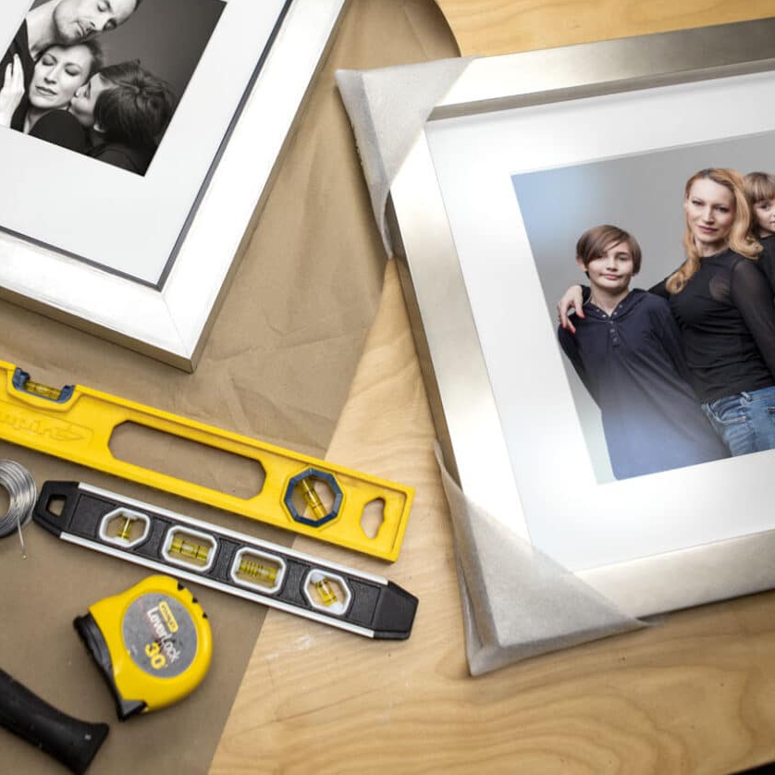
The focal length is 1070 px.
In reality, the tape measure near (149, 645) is 9 centimetres wide.
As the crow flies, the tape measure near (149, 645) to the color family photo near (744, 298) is 53 centimetres.
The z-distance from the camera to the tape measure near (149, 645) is 76 centimetres.
